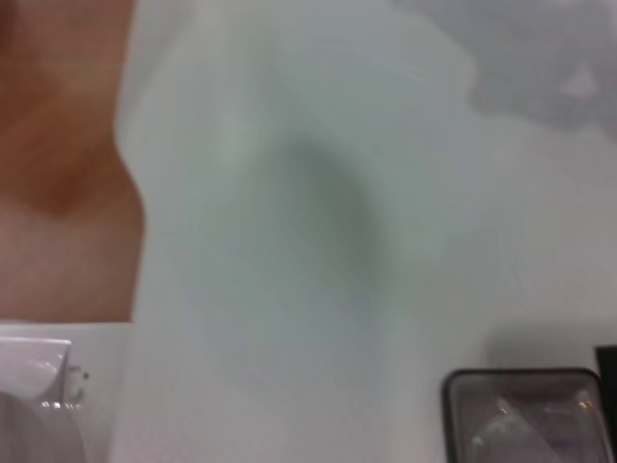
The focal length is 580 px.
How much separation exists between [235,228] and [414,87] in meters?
0.121

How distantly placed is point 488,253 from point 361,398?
0.306 feet

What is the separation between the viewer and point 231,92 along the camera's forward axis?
12.36 inches

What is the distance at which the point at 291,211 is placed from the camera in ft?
0.961

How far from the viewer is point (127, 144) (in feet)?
1.001

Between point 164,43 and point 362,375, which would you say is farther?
point 164,43

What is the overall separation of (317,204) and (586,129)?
0.473 feet

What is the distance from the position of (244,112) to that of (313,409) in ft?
0.509

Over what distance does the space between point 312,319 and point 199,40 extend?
0.550 feet

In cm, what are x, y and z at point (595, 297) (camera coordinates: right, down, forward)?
(13.2, 3.0, 27.8)

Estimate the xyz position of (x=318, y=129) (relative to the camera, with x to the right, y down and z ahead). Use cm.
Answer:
(0.2, -5.4, 30.6)

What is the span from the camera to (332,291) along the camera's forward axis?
280mm

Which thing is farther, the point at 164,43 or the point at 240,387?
the point at 164,43

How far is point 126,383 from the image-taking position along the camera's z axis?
268 millimetres

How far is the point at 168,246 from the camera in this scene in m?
0.288

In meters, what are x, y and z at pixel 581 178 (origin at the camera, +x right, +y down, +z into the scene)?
(0.134, -0.027, 0.295)

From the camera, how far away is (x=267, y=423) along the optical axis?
0.860 feet

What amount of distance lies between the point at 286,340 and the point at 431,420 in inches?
2.90

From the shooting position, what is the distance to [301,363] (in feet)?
0.886

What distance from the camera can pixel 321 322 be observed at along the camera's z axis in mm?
276
